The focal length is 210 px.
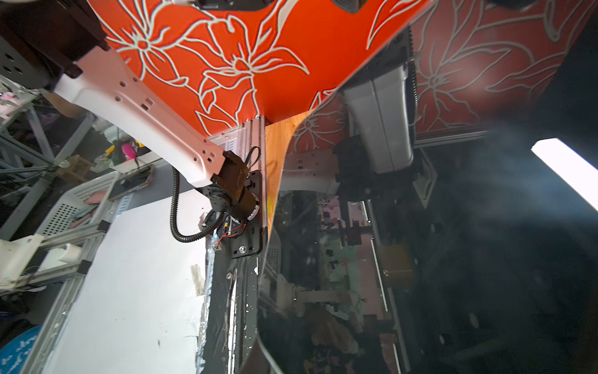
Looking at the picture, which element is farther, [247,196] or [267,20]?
[267,20]

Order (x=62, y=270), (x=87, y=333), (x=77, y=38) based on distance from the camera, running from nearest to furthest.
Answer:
(x=77, y=38) → (x=87, y=333) → (x=62, y=270)

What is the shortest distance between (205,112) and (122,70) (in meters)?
0.398

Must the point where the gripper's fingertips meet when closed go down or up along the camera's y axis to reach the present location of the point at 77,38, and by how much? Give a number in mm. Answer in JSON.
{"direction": "up", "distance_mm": 191}

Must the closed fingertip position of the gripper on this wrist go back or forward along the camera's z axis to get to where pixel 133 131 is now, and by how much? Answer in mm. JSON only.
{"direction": "forward", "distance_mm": 175}

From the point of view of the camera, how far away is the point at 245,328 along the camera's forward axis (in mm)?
347

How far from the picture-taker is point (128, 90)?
0.254 meters

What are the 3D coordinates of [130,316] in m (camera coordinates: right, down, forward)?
(-0.333, 0.260, 0.430)

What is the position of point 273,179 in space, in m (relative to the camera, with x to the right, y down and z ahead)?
(-0.045, -0.005, 0.503)

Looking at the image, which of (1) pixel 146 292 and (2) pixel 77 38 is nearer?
(2) pixel 77 38

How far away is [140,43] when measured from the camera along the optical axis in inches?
19.34

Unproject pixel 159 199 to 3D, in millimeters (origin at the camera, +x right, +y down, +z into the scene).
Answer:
(-384, 50, 607)

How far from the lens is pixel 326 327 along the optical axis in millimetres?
248

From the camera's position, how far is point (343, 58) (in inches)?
22.09

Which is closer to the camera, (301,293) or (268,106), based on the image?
(301,293)

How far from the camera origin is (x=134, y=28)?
1.537 ft

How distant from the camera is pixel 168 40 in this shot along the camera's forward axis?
49.1 cm

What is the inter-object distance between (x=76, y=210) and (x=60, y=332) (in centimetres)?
61.8

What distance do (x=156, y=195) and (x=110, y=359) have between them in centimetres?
36.4

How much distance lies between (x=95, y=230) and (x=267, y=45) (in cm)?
67.7

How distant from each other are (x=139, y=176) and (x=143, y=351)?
504 millimetres

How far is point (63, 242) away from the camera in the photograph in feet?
2.040

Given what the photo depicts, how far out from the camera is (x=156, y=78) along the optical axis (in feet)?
1.814

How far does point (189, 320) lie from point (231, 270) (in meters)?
0.107

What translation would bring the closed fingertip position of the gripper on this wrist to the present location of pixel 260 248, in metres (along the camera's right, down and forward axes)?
(-0.062, 0.074, 0.320)

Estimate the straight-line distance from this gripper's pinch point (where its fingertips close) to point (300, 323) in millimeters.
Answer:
202

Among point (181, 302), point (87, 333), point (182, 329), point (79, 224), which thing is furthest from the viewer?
point (79, 224)
